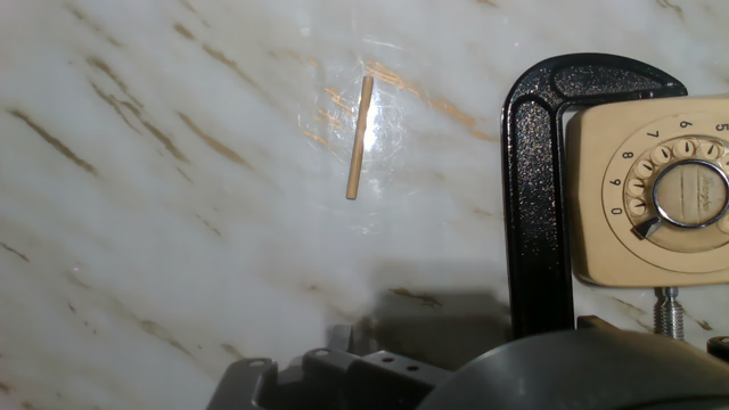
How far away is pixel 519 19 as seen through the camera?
1.387 ft

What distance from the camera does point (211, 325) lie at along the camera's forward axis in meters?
0.429

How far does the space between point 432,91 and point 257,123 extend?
14.6cm

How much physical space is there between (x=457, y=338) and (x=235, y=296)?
0.188m

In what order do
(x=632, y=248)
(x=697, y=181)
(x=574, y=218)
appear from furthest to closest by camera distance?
(x=574, y=218), (x=632, y=248), (x=697, y=181)

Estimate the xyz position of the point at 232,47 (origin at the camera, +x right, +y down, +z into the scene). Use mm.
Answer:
(-114, -131, 424)

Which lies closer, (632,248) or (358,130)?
(632,248)

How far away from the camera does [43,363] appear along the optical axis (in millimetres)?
430

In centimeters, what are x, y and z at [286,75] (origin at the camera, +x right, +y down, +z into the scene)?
(-7.0, -10.8, 42.5)

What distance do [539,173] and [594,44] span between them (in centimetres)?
11.5

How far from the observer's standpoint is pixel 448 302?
0.429m

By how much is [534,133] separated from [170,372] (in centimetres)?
35.8

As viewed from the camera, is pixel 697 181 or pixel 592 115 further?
pixel 592 115

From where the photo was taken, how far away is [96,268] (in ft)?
1.407

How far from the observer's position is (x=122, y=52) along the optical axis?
42.5 cm

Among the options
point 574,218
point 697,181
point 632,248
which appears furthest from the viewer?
point 574,218

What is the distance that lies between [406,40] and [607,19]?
165mm

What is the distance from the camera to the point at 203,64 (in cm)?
42.5

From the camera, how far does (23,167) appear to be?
42.8 centimetres

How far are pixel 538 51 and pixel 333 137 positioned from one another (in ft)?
0.596

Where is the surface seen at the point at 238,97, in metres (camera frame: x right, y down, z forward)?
(-0.110, -0.090, 0.425)

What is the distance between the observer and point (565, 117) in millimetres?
418

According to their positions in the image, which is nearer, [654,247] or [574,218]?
[654,247]
